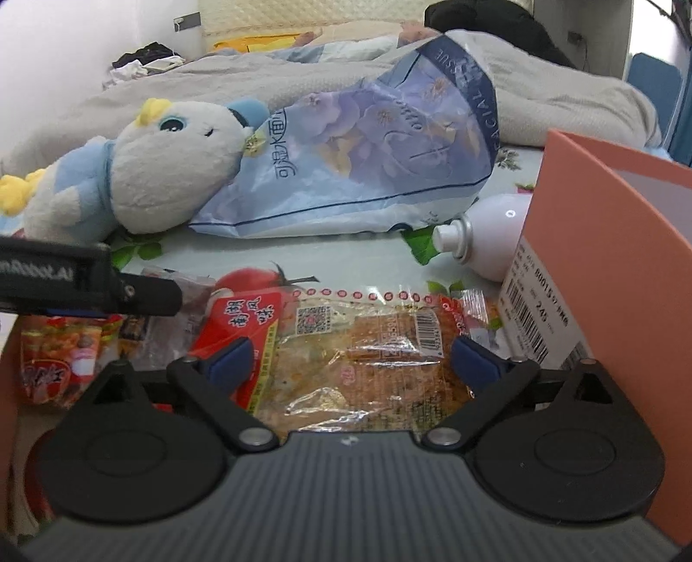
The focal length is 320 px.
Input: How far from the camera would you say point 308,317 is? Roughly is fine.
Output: I'd estimate 17 cm.
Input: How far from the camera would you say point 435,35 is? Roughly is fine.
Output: I'd estimate 67 cm.
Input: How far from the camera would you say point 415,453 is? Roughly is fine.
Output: I'd estimate 5 cm.
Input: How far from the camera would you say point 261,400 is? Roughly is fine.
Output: I'd estimate 13 cm.
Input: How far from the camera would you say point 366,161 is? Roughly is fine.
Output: I'd estimate 23 cm.
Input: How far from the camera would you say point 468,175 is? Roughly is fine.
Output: I'd estimate 21 cm.
